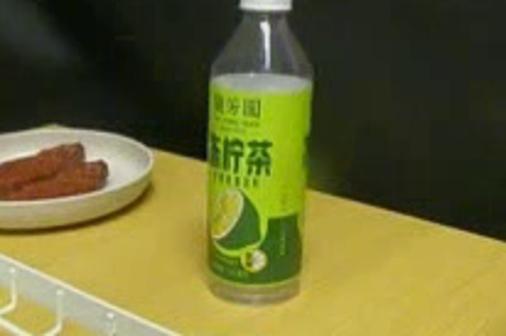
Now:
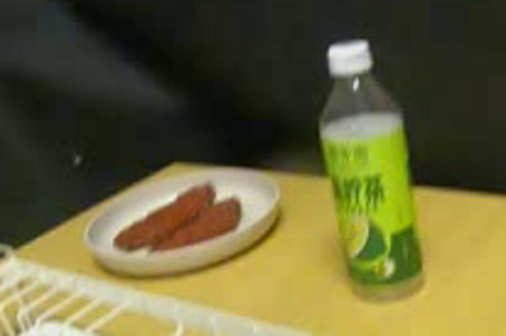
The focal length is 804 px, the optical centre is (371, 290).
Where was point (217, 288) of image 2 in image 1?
[48, 251]
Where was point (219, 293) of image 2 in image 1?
[47, 256]
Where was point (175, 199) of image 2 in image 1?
[37, 154]
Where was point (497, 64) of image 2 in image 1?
[435, 63]
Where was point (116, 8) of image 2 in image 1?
out of view
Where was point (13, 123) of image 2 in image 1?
out of view
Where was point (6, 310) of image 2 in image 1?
out of view
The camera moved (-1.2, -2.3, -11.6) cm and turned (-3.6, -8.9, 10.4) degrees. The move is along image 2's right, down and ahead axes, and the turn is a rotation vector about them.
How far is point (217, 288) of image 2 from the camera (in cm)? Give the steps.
In image 1: (48, 251)
Lens distortion: too large to triangulate
Estimated depth ≈ 65.3 cm
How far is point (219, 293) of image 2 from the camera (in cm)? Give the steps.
In image 1: (47, 256)
Lens distortion: too large to triangulate
Estimated depth ≈ 64.8 cm
